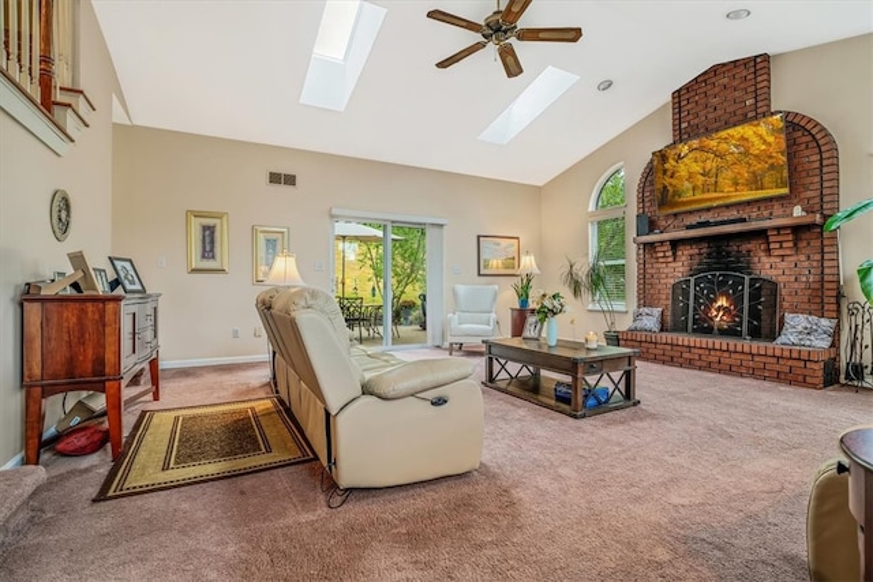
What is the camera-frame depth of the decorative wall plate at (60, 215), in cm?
269.9
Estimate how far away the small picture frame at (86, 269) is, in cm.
243.6
